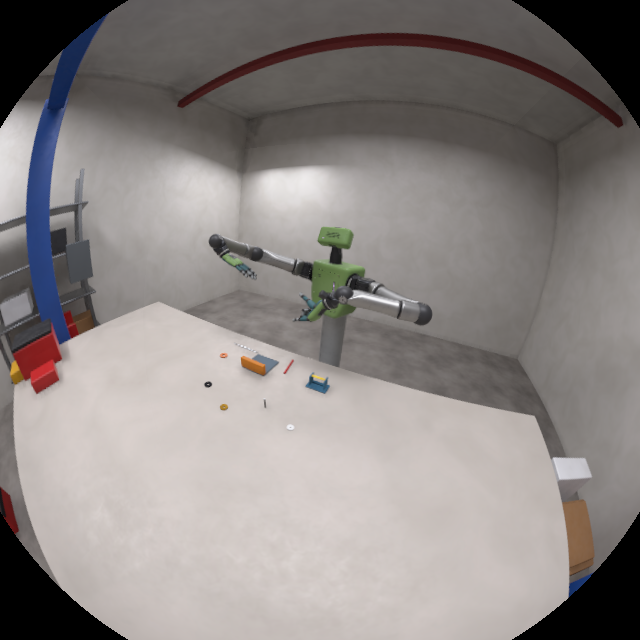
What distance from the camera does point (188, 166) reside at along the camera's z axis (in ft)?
8.890

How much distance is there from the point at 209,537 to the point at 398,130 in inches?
176.59

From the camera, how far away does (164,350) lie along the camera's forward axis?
109.3cm

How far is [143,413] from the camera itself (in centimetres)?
66.9

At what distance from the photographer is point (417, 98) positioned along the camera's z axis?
2.053m

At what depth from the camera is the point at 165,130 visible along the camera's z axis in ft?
6.522

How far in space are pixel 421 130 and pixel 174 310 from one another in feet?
13.494

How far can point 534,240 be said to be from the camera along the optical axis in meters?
2.233

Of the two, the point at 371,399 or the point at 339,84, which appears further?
the point at 339,84

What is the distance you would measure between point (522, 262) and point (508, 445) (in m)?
3.341

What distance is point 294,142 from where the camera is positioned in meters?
3.241

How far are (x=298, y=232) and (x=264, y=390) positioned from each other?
3514 millimetres

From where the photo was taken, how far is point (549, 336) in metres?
2.077

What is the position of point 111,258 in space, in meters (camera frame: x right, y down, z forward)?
(-2.896, -0.854, 2.083)

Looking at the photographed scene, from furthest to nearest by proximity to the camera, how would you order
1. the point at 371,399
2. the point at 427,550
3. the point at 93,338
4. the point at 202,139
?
the point at 202,139 > the point at 93,338 > the point at 371,399 > the point at 427,550

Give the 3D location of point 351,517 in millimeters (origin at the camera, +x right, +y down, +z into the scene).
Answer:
(89, 557, 457)

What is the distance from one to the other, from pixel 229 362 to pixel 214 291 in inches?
144.66

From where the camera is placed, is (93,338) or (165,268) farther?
(165,268)

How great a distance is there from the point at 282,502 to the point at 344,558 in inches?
9.60

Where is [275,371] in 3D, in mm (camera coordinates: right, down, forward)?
(-219, 253, 1072)

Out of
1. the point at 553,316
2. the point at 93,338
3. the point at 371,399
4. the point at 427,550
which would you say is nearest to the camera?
the point at 427,550

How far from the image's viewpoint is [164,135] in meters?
2.025

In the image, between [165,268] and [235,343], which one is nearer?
[235,343]
